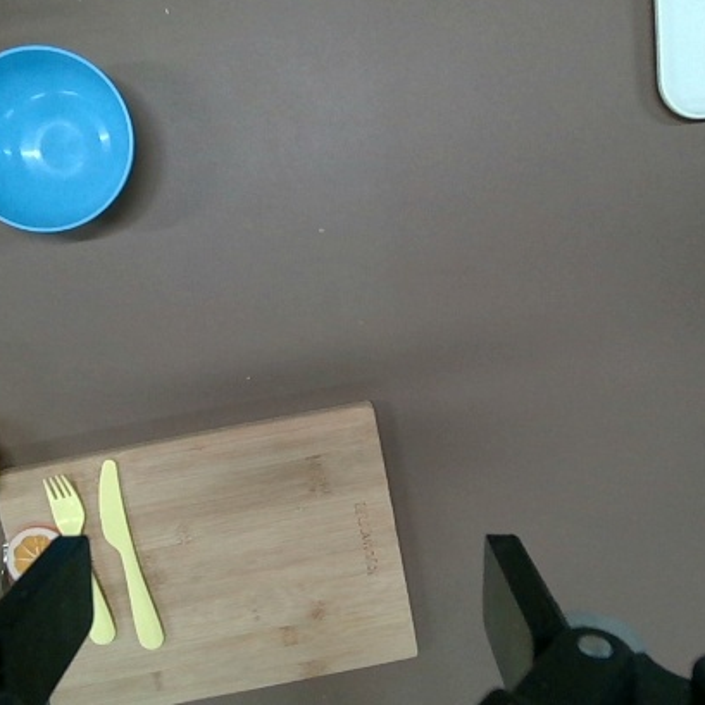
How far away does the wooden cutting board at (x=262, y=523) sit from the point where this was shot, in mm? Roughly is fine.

Approximately 571 mm.

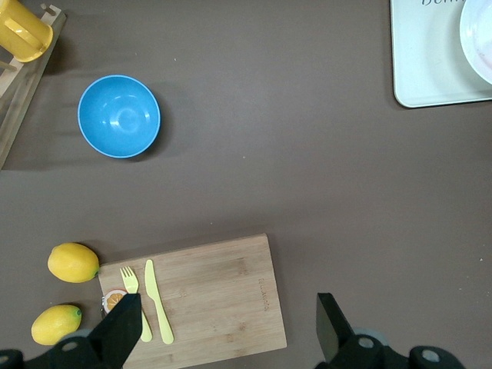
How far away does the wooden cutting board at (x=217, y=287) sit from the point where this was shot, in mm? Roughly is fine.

Approximately 571 mm.

